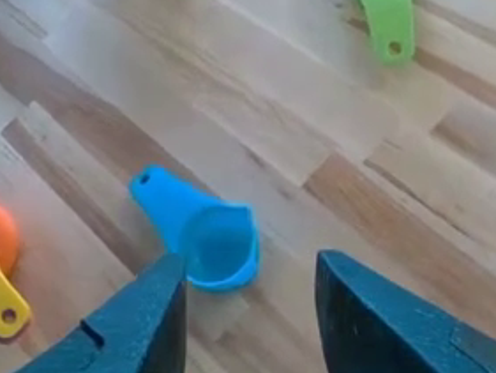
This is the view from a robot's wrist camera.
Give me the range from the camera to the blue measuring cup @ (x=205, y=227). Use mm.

410

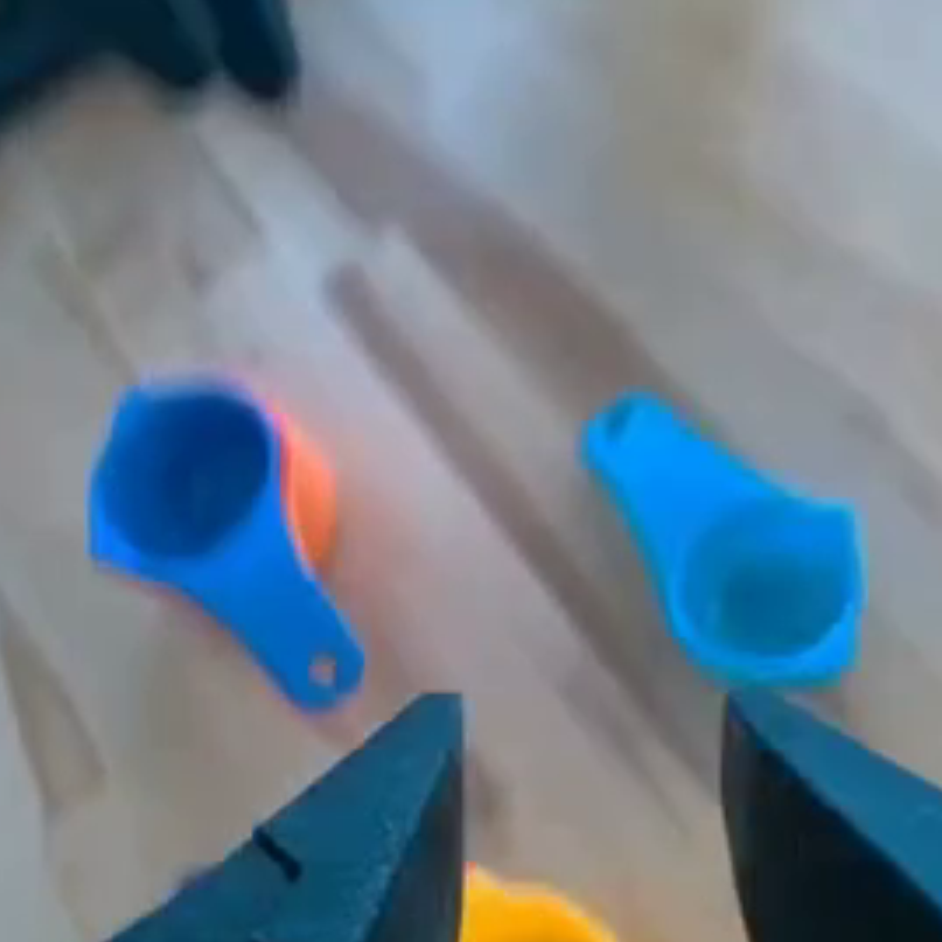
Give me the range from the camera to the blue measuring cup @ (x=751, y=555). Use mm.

378

